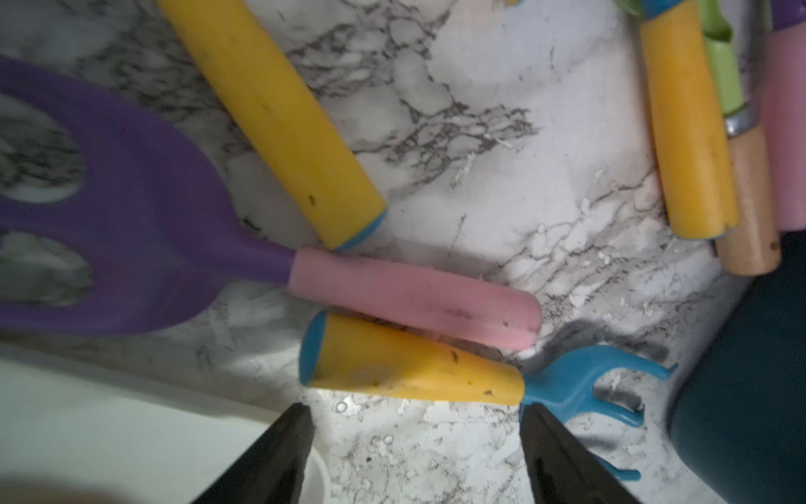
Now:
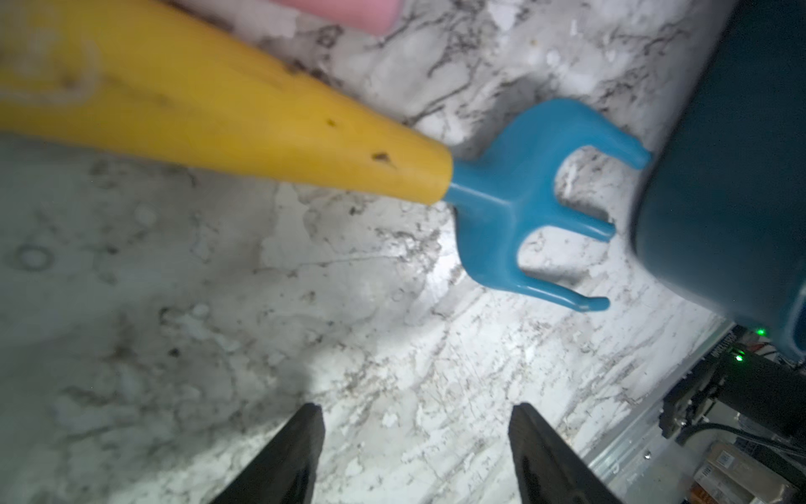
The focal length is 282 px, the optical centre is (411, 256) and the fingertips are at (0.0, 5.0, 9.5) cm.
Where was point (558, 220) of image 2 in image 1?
[601, 410]
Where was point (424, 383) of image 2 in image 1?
out of view
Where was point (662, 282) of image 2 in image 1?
[694, 472]
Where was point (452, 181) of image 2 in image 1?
[524, 396]
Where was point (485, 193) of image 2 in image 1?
[544, 399]
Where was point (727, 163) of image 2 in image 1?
[742, 402]
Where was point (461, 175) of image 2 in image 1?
[529, 390]
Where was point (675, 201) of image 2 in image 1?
[702, 416]
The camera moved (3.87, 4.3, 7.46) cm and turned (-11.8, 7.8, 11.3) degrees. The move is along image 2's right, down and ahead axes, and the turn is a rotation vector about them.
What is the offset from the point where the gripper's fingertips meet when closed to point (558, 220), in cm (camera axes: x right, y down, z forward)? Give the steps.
Same point in image 1: (601, 410)
Lens distortion: small, but non-square pixels can throw off triangulation
Depth ≈ 10.9 cm
Right of the camera = (x - centre x) * depth / focal length = (558 - 411) * 10.9 / 282 = 5.7 cm
Down from the camera = (y - centre y) * depth / focal length = (220 - 256) * 10.9 / 282 = -1.4 cm
Offset = (right, down, depth) - fingertips = (5.7, -1.4, 10.9) - (0.0, 5.0, 9.5) = (5.7, -6.4, 1.4) cm
Between the fingers? no
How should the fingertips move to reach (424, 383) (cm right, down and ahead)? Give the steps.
Same point in image 1: out of view, so can't triangulate
Depth ≈ 12.3 cm
Right of the camera ≈ 0.6 cm
Down from the camera ≈ 5.2 cm
Offset = (right, down, depth) - fingertips = (0.6, 5.2, 12.3) - (0.0, 5.0, 9.5) = (0.6, 0.2, 2.8) cm
Between the fingers? no
